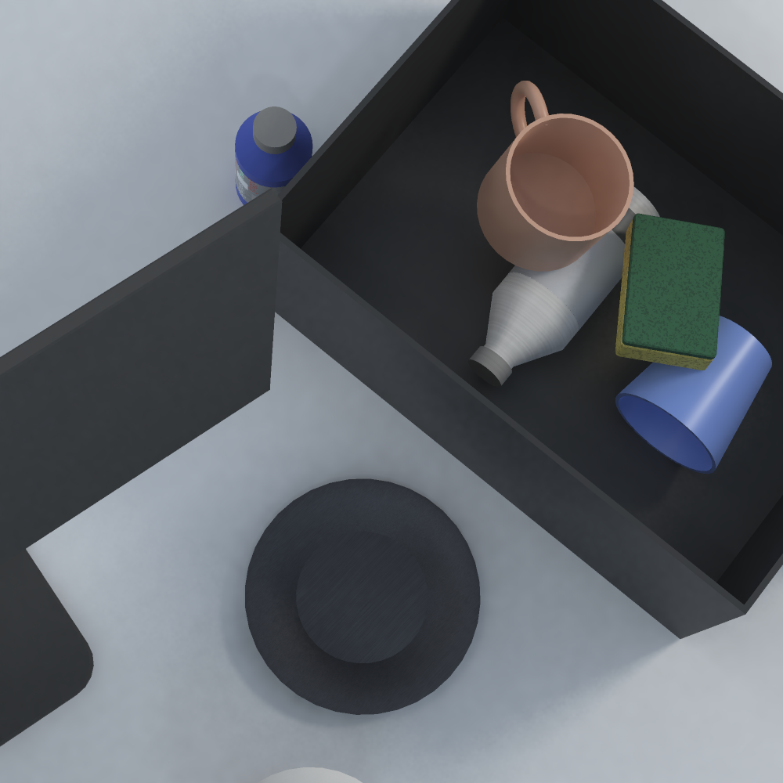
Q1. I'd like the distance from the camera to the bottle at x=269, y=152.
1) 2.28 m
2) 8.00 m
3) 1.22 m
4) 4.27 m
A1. 3)

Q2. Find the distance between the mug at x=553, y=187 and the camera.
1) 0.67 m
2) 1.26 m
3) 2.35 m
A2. 2)

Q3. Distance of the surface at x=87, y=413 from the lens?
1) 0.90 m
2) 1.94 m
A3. 1)

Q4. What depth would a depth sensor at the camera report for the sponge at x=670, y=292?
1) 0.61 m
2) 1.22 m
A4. 2)

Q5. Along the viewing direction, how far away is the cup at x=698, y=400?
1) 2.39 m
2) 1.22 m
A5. 2)

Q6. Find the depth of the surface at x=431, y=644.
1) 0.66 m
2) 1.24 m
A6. 2)

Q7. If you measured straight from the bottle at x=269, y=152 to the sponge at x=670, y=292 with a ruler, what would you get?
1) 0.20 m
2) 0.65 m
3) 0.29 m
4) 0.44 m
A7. 3)

